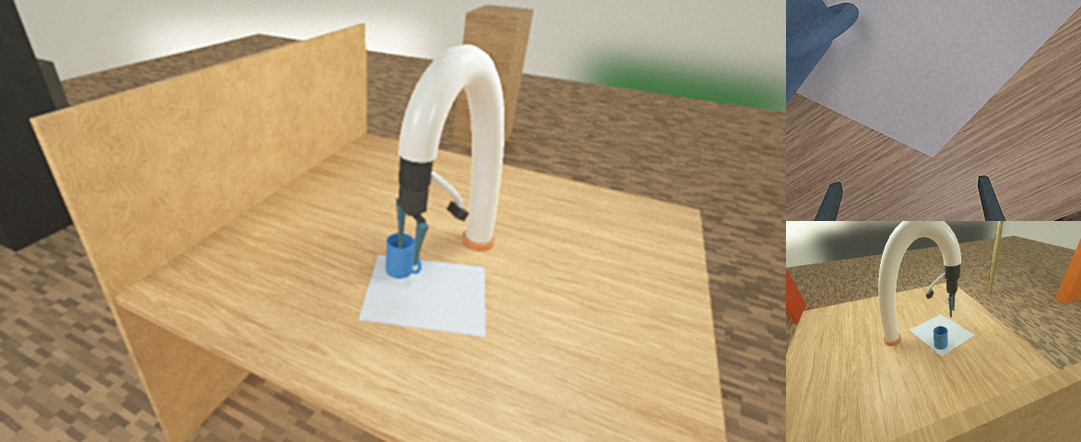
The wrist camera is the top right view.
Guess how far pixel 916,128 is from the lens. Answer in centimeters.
27.6 centimeters

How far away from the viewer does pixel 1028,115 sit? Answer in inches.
10.8 inches

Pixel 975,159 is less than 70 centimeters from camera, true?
Yep

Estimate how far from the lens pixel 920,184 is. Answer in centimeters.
33.5 centimeters

